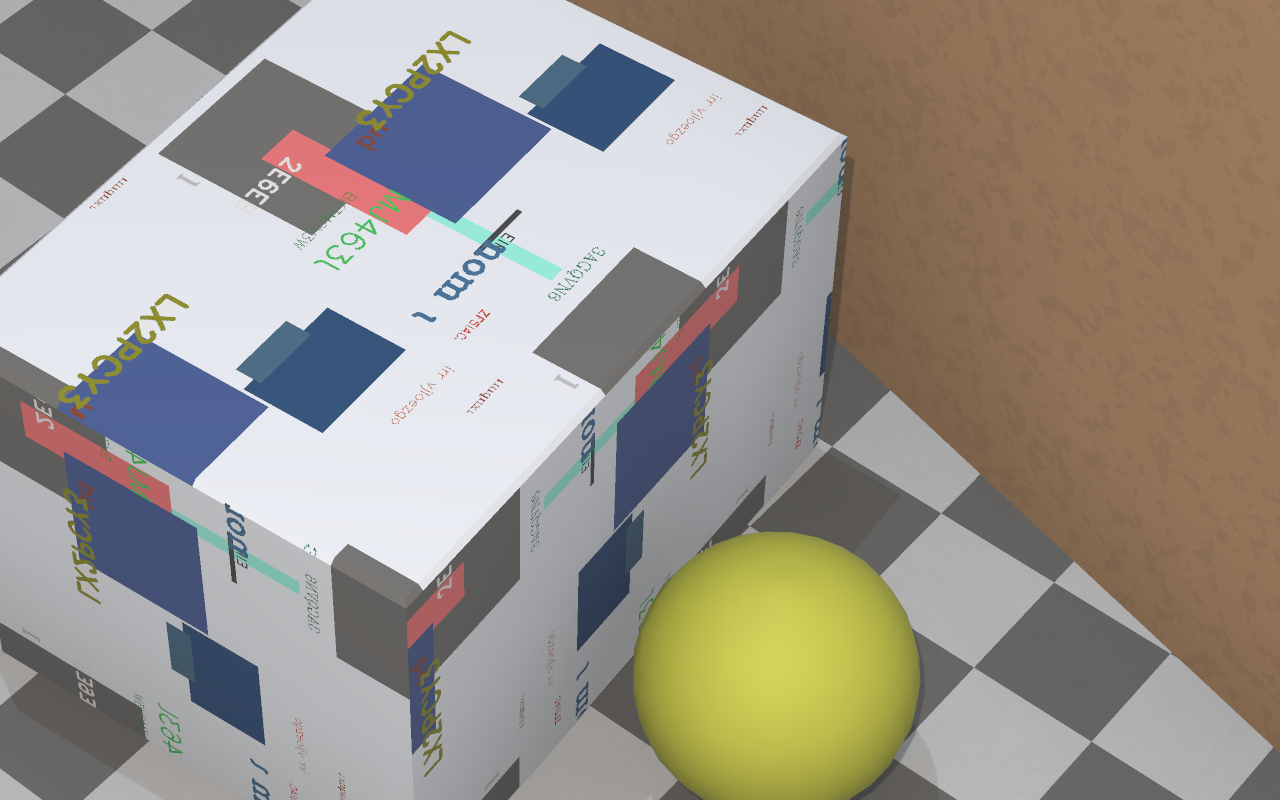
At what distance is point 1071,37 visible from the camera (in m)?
0.466

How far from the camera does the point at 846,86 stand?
0.518 m

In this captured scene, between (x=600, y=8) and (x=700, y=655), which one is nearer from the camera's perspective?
(x=700, y=655)

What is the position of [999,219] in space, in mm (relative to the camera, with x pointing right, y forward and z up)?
(51, 501, 26)

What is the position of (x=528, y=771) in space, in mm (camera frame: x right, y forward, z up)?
(-16, 497, -53)

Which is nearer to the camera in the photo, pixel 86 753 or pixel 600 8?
pixel 86 753

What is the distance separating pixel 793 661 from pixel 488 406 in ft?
0.177

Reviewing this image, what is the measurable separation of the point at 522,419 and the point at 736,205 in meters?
0.049

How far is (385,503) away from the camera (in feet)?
1.457

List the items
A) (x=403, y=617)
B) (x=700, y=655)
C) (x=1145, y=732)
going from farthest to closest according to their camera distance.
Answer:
(x=1145, y=732) > (x=700, y=655) > (x=403, y=617)

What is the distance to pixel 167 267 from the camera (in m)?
0.470

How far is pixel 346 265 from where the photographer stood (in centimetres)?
47.1

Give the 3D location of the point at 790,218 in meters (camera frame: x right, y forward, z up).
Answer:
(0.021, 0.487, 0.025)

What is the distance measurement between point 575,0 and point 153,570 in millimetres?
150

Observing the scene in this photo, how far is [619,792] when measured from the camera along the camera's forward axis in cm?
49.8

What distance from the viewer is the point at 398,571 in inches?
17.20

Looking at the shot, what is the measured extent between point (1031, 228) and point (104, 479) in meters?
0.135

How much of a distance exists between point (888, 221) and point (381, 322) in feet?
0.314

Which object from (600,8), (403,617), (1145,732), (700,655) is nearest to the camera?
(403,617)

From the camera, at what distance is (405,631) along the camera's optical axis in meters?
0.438

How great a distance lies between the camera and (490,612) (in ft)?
1.503

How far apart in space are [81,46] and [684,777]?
0.190 metres

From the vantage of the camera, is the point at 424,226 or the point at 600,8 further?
the point at 600,8
